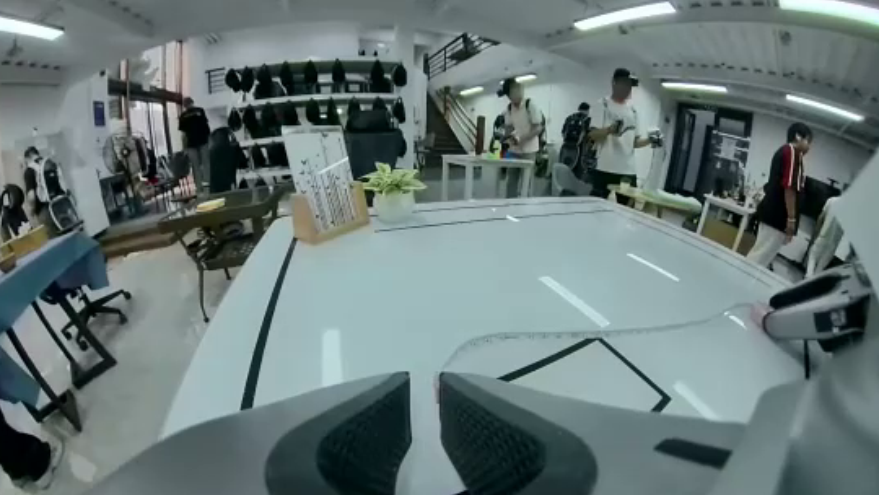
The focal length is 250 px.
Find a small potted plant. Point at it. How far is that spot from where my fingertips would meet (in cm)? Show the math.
Where the fingertips would meet: pixel (446, 367), depth ~ 11.0 cm
Small potted plant: pixel (393, 189), depth ~ 32.4 cm
Forward = object depth - fingertip depth = 32.4 - 11.0 = 21.4 cm
Right of the fingertips ~ -5.7 cm
Down from the fingertips ~ -14.1 cm
Straight-line distance = sqrt(forward**2 + right**2 + down**2) = sqrt(21.4**2 + (-5.7)**2 + (-14.1)**2) = 26.3 cm
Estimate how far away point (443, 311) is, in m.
0.184
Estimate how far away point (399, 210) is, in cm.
34.6
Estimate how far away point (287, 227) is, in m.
0.342
